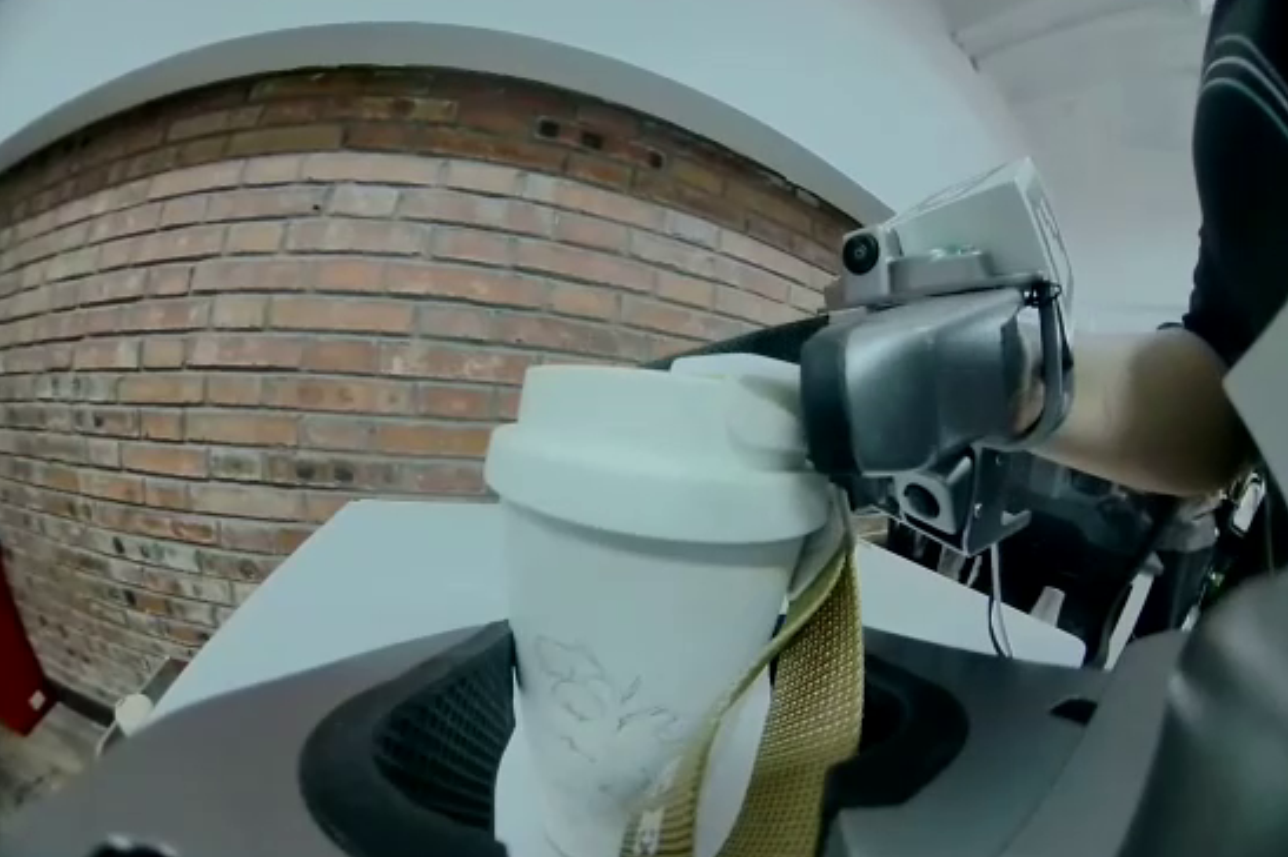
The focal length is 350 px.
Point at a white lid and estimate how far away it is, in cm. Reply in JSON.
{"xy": [695, 453], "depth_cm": 5.1}
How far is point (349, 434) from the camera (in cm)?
43.9
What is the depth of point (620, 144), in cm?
49.7
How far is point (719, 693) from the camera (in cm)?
6.5
